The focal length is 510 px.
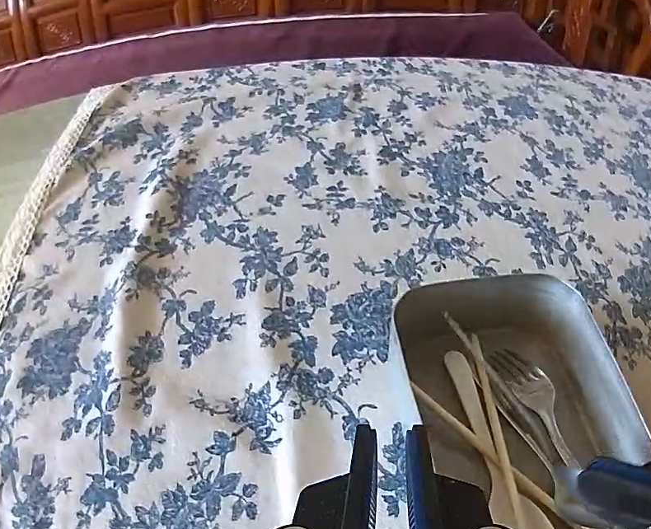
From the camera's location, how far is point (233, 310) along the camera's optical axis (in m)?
0.353

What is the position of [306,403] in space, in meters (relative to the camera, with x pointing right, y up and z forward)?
(-0.012, -0.083, 0.298)

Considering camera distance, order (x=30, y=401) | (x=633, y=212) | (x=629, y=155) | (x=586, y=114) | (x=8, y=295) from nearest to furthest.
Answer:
(x=30, y=401), (x=8, y=295), (x=633, y=212), (x=629, y=155), (x=586, y=114)

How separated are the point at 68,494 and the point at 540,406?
29.0 centimetres

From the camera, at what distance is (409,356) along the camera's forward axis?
1.028 feet

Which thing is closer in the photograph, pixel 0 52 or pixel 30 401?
pixel 30 401

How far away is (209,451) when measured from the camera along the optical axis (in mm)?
276

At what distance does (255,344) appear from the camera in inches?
12.98

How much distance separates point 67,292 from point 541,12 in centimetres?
125.8

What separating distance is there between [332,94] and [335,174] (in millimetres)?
170

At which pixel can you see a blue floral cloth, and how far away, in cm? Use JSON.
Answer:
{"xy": [270, 217], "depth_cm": 41.6}

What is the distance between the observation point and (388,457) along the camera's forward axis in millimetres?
271

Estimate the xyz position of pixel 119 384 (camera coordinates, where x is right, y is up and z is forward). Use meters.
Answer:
(-0.137, -0.075, 0.307)

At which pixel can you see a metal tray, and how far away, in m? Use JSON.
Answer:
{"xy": [604, 353], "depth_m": 0.256}

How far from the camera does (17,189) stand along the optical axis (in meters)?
0.486

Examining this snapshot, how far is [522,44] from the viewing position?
3.360 ft

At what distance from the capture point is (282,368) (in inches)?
12.33

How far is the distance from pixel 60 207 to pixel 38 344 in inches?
6.76

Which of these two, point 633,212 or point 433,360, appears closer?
point 433,360
